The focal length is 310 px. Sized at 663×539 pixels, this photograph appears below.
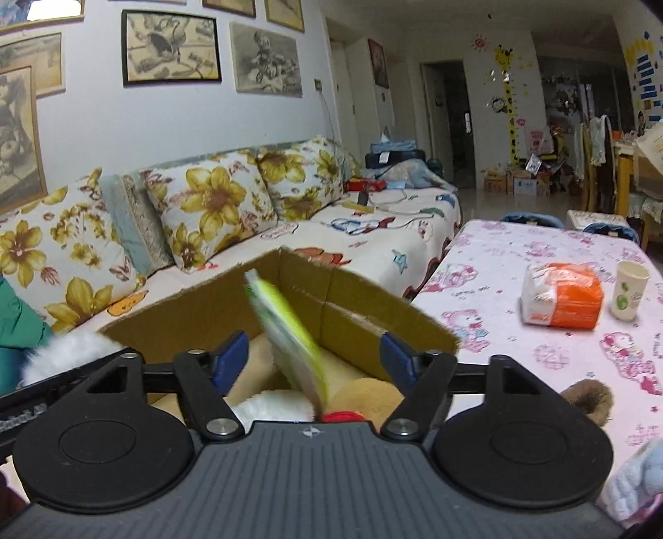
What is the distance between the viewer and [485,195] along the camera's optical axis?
9.993 feet

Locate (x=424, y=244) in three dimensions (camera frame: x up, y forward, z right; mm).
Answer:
(72, 1005, 376)

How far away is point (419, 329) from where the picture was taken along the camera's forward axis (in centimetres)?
23.1

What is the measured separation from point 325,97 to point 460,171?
2.695 metres

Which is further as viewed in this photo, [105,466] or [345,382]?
[345,382]

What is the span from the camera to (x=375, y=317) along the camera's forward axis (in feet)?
0.855

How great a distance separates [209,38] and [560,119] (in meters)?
4.020

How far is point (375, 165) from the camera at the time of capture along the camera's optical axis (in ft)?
5.917

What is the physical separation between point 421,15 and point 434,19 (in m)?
0.189

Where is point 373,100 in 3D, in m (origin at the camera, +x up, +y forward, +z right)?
(1.457, 2.424, 0.527)

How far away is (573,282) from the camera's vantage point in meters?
0.289

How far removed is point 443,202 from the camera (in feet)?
4.528

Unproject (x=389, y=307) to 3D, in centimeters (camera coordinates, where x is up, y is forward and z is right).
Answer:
(-3.5, 24.9, 6.3)

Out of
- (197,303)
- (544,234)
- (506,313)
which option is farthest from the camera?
(544,234)

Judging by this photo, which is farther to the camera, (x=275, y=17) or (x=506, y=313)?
(x=275, y=17)

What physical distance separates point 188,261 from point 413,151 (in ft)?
4.735

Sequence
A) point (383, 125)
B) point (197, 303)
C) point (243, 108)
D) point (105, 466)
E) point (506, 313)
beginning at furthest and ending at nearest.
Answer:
point (383, 125)
point (243, 108)
point (506, 313)
point (197, 303)
point (105, 466)

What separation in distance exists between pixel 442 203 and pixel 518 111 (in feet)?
8.467

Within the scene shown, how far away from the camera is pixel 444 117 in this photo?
348.3 cm

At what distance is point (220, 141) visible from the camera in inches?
50.04

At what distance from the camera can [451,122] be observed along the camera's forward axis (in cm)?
357.3

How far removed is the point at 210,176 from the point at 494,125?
337.7 centimetres

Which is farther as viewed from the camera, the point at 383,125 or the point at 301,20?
the point at 383,125
